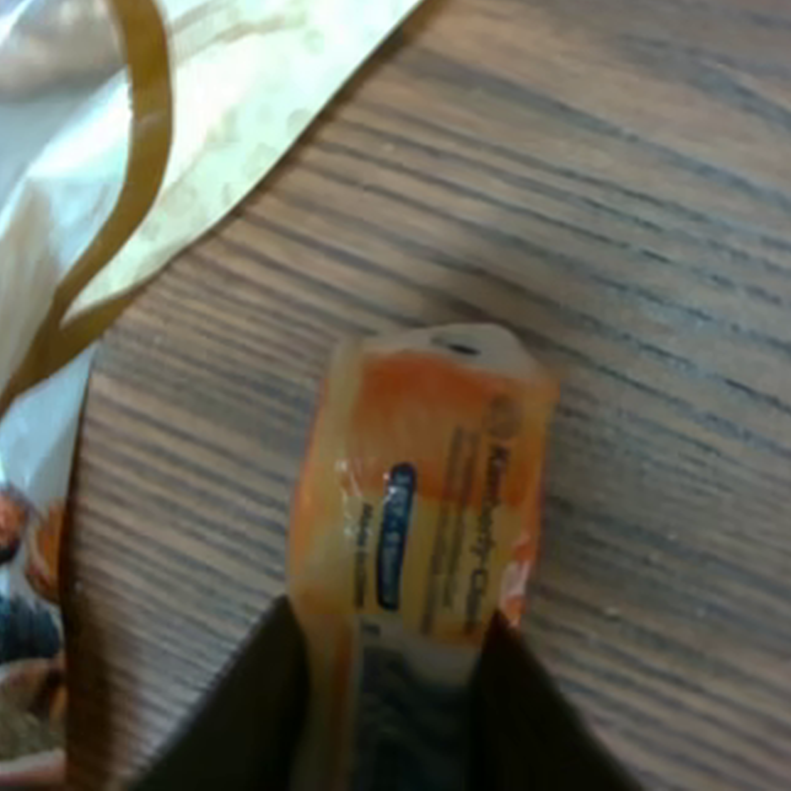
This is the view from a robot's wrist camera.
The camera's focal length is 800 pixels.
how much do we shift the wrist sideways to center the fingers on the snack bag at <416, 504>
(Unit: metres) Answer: 0.002 metres right
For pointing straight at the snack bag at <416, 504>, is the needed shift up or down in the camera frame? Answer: up
